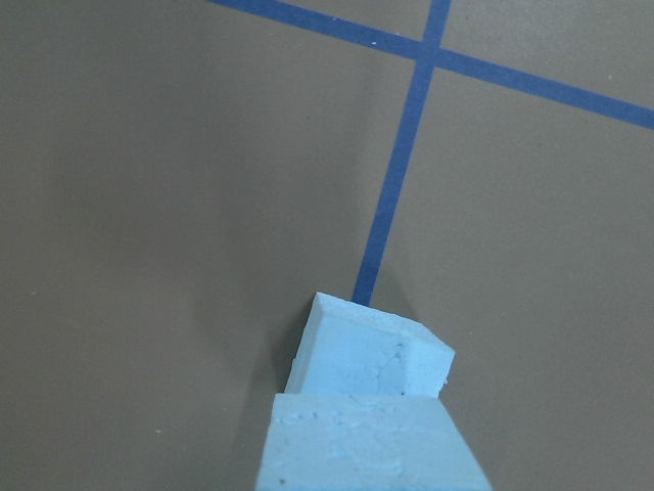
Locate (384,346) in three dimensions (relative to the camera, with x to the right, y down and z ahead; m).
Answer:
(0.023, 0.040, 0.193)

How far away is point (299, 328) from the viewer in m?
0.250

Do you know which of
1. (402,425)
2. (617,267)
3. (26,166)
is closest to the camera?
(402,425)

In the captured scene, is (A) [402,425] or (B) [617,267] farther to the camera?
(B) [617,267]

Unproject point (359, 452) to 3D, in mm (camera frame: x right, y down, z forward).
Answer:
(8, 53, 123)

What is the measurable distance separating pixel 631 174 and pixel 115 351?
0.950 feet

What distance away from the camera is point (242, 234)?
246mm

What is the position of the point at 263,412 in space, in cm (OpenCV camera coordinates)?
(-3.4, 8.7, 25.1)

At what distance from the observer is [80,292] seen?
242 mm

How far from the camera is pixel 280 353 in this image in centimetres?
25.0

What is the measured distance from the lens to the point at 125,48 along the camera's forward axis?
0.779 ft

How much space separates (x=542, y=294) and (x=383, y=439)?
0.164 metres

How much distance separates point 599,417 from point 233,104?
0.260 metres

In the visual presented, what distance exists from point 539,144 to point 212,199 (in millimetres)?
175

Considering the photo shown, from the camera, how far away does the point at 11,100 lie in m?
0.235

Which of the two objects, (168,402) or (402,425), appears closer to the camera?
(402,425)

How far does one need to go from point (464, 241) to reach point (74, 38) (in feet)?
0.736

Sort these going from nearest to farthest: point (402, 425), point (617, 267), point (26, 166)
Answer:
1. point (402, 425)
2. point (26, 166)
3. point (617, 267)

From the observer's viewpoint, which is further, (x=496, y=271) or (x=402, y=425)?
(x=496, y=271)

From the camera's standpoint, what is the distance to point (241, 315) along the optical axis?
24.8 cm

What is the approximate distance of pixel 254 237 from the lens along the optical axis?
0.808 ft

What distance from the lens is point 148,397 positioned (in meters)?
0.246

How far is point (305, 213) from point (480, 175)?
0.313ft
